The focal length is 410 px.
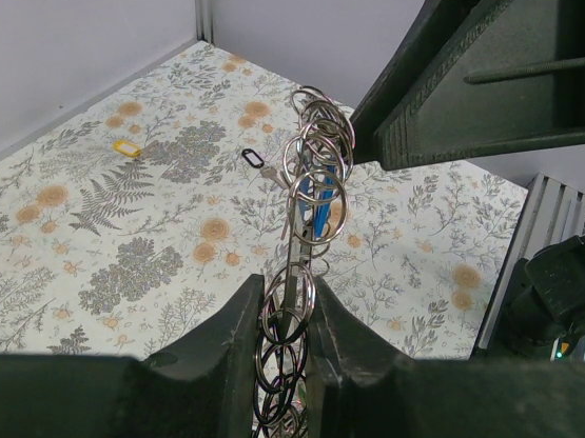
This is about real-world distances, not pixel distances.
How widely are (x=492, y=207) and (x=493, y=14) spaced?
606mm

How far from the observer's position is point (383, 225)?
2.004 feet

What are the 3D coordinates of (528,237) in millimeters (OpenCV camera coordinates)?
(363, 28, 625)

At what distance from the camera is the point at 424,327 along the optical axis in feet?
1.683

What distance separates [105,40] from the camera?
71.8 centimetres

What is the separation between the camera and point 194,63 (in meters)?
0.822

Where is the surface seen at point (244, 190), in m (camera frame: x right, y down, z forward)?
(-0.073, -0.044, 0.625)

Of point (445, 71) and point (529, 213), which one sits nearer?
point (445, 71)

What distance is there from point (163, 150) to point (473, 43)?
23.70 inches

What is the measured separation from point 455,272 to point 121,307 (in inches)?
17.47

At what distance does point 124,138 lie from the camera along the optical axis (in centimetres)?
66.7

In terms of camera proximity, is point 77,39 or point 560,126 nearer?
point 560,126

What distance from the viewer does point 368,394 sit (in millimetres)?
41

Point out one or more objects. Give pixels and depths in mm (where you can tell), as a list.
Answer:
- band (312, 176)
- small black-tagged key (253, 157): 670 mm

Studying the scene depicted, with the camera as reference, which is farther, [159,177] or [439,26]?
[159,177]

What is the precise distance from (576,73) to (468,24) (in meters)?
0.041

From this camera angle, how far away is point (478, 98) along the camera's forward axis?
0.124 m

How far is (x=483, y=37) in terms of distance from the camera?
12.1cm
